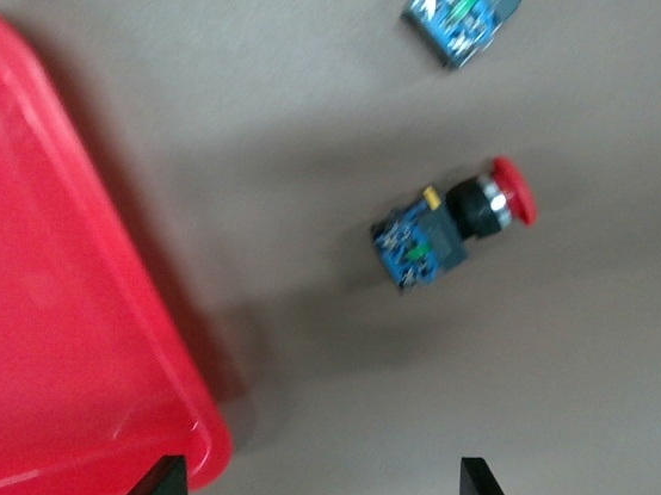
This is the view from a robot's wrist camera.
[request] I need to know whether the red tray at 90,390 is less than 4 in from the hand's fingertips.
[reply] no
